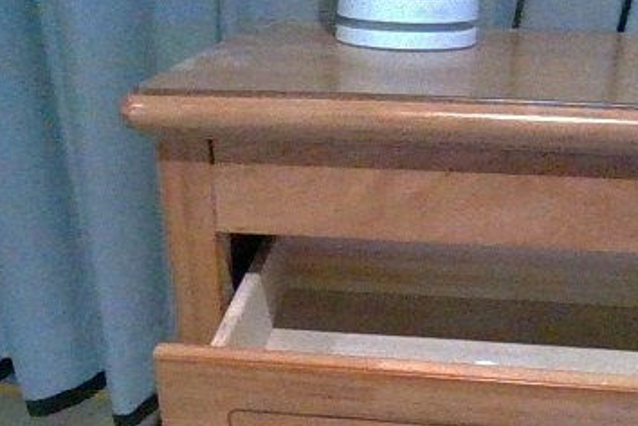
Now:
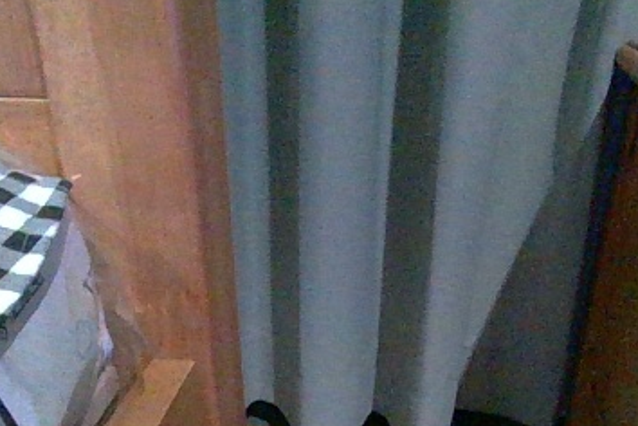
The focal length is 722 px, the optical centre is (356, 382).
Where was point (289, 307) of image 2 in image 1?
hidden
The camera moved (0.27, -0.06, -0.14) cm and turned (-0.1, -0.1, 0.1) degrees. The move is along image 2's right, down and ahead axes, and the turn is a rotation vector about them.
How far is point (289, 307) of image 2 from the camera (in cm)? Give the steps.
In image 1: hidden, so can't triangulate
Depth by eye ≈ 81.5 cm
